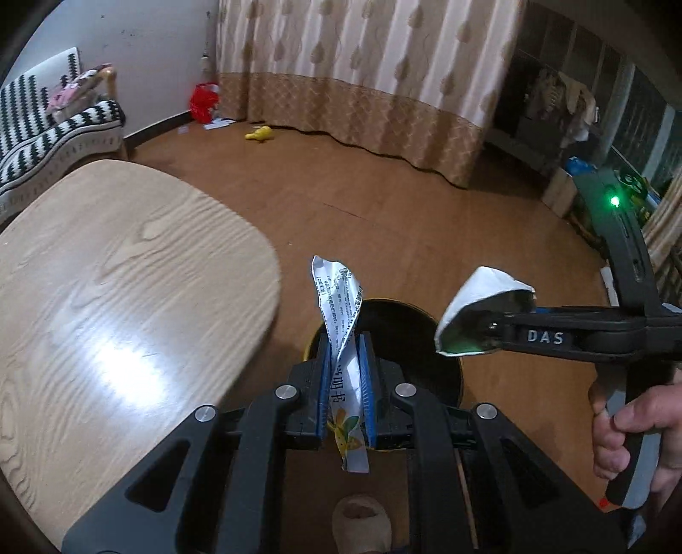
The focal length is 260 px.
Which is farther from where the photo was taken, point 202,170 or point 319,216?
point 202,170

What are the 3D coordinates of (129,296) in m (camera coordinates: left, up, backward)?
(0.156, -0.015, -0.145)

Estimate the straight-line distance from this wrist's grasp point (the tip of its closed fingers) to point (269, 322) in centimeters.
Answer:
5.5

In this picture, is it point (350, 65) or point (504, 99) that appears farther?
point (504, 99)

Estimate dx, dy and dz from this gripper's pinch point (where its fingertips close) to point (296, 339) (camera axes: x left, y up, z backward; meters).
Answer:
(0.114, -0.125, -0.506)

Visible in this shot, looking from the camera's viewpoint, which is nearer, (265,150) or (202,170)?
(202,170)

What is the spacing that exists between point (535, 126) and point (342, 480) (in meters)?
3.08

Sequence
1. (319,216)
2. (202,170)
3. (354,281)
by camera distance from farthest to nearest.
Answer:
(202,170), (319,216), (354,281)

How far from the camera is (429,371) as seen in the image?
1.492 feet

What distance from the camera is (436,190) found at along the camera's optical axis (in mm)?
1348

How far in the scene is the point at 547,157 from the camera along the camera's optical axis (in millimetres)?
1951

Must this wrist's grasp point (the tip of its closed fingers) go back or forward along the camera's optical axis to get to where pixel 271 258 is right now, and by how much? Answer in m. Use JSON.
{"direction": "forward", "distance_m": 0.066}

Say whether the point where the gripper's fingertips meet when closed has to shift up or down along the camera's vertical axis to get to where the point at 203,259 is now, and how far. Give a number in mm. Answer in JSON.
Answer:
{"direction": "up", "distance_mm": 47}

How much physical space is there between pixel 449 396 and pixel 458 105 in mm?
1495

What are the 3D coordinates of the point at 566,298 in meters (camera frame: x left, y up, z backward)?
(-1.150, -0.115, -0.973)

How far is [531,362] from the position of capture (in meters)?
0.69

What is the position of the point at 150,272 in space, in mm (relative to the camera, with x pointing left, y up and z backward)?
(148, 3, -163)

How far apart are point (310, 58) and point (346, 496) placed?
202.1 cm

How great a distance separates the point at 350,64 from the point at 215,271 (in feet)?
5.36

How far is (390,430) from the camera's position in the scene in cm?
6.3

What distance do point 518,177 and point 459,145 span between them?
143.9cm

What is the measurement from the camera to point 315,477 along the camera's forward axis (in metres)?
0.42

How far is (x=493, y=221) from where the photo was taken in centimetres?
126.5

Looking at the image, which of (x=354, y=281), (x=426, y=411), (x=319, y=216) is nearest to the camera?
(x=426, y=411)

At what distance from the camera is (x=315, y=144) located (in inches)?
59.46

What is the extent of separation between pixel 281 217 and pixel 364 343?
905mm

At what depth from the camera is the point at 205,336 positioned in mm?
143
